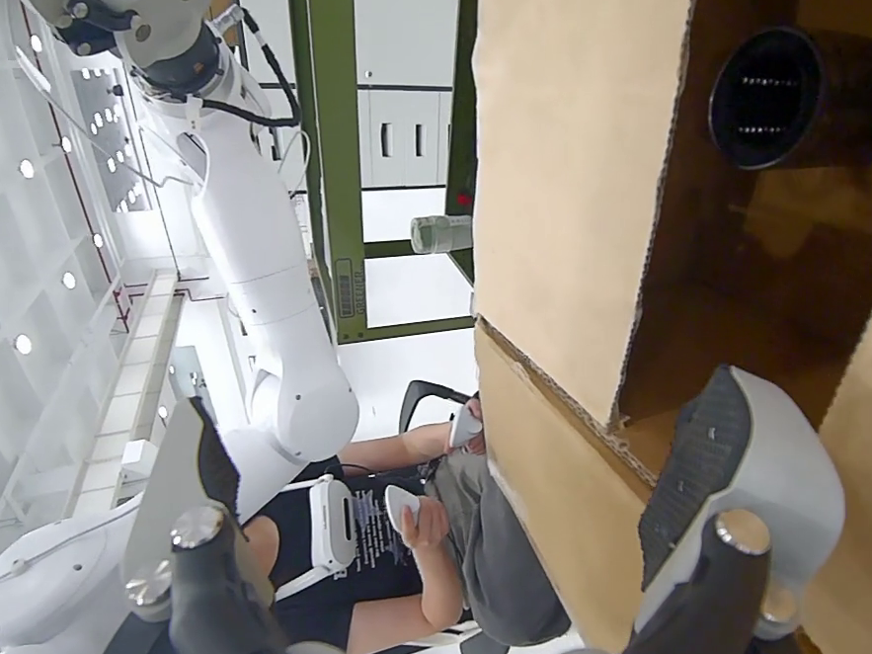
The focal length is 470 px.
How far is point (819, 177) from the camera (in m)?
0.217
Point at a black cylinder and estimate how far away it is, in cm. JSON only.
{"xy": [822, 93], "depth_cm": 15.3}
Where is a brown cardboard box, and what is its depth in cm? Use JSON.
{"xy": [633, 263], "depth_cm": 14.0}
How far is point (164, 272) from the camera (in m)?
6.334
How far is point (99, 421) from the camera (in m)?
5.155
